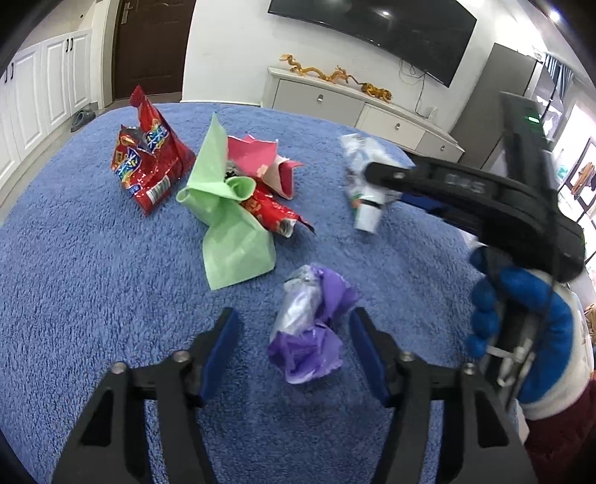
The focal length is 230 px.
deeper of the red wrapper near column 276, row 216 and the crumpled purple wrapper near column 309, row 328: The red wrapper.
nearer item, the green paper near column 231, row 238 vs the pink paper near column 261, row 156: The green paper.
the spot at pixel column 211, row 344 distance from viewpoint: 8 cm.
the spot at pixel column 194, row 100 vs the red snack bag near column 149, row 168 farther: The spot at pixel column 194, row 100.
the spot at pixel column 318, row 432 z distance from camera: 9 cm.
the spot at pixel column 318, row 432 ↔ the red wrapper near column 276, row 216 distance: 13 cm.
